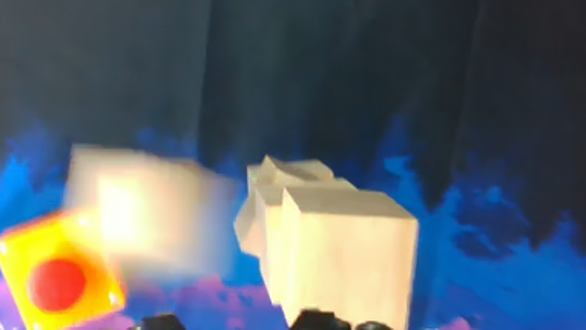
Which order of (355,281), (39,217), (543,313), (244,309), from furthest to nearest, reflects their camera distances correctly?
1. (543,313)
2. (244,309)
3. (39,217)
4. (355,281)

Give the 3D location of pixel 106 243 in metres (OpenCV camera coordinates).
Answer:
(-0.137, 0.058, 0.507)

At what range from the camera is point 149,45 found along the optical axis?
0.539 m

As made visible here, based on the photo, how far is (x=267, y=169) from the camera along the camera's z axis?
494 mm

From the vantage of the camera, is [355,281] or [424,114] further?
[424,114]

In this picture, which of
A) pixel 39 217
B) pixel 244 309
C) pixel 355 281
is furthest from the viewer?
pixel 244 309

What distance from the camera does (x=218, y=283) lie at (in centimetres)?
58.0

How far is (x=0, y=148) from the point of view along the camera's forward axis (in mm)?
535

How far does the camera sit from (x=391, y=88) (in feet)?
1.881

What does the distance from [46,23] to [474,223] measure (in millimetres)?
388

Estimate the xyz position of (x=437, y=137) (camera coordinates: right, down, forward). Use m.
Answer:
(0.121, -0.023, 0.586)

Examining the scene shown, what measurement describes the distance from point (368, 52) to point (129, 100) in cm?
19.7

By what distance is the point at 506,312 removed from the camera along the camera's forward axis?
0.623 m

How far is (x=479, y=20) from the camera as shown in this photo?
1.884 feet

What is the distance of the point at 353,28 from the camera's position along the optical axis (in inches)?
22.06

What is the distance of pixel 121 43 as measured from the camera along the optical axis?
0.536 m

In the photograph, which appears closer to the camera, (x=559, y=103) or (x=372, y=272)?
(x=372, y=272)

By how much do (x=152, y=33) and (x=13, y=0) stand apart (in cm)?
10.9

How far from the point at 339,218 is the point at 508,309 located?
346mm

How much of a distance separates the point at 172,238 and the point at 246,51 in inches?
6.46

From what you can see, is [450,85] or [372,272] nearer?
[372,272]

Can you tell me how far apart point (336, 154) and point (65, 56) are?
0.232 m

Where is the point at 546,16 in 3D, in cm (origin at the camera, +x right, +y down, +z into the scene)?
(20.9, -12.3, 58.1)
